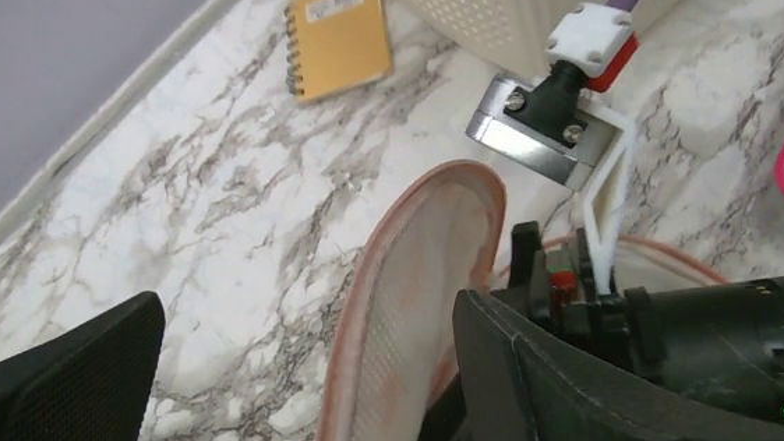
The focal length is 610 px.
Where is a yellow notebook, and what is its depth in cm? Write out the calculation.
Location: (338, 42)
Endpoints: (289, 52), (383, 21)
Apparent span = √((383 - 289)² + (52 - 21)²) = 99 px
True span ≈ 8.1 cm
Distance = focal length · true span / apparent span = 610 · 8.1 / 99 = 49.9 cm
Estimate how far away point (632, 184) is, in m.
0.366
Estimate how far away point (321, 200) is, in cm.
45.3
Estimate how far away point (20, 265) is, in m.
0.566
